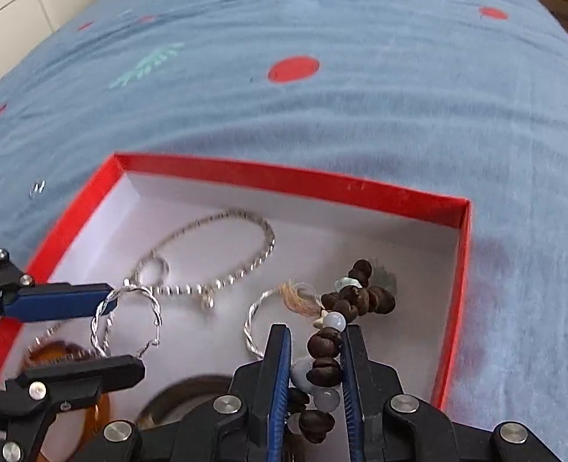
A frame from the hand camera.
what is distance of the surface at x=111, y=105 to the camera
12.8 in or so.

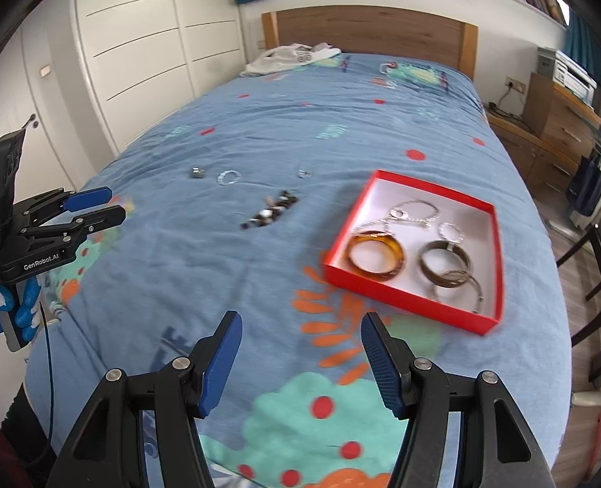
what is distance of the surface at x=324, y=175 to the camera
16.1 in or so.

